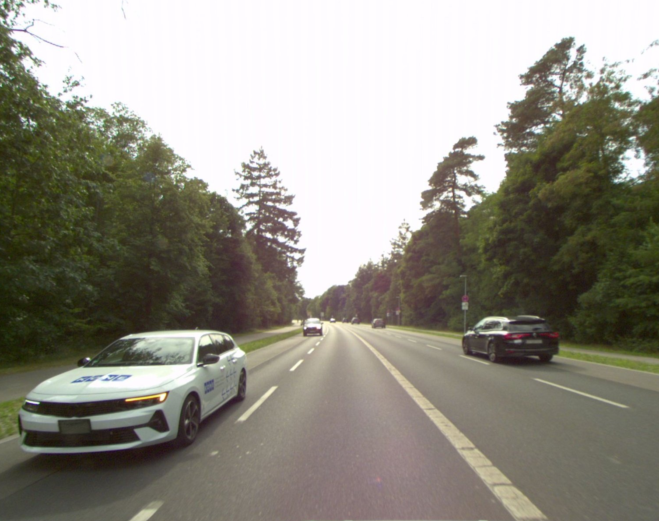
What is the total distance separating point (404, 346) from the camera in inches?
803

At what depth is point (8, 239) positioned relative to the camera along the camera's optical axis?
1628 centimetres

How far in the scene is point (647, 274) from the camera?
1679cm

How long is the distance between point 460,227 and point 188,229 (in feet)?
136

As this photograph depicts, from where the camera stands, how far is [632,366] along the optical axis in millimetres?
11154

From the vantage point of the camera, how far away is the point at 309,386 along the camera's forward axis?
9.54 metres

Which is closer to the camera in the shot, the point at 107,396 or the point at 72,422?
the point at 72,422

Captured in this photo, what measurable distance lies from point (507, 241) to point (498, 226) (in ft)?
3.60

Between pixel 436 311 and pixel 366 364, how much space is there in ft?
144

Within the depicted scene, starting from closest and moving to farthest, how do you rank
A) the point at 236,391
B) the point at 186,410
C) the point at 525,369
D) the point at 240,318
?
the point at 186,410, the point at 236,391, the point at 525,369, the point at 240,318

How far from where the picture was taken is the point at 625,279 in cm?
1779

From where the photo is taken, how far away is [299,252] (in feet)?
217

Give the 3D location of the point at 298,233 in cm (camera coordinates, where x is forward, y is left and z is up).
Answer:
(6358, 479, 386)

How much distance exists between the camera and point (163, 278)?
21739mm

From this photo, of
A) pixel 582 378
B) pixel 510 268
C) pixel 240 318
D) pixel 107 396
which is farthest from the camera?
pixel 240 318

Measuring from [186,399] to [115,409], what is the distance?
0.82 m

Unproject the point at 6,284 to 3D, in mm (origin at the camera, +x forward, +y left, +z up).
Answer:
(13799, 10684, -888)

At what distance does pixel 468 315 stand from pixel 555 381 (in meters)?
35.3

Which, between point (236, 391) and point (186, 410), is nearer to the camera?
point (186, 410)

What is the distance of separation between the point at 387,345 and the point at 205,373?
17.1m

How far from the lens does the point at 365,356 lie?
15.9 m

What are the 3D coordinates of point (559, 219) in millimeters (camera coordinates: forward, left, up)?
(27336, -15816, 2701)

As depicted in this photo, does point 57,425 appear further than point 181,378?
No
